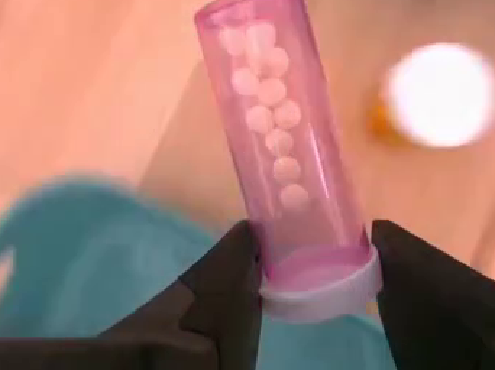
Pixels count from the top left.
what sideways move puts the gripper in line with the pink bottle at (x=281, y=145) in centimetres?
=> left: 0.9 centimetres
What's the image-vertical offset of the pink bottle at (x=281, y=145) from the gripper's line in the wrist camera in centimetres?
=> up: 2.5 centimetres
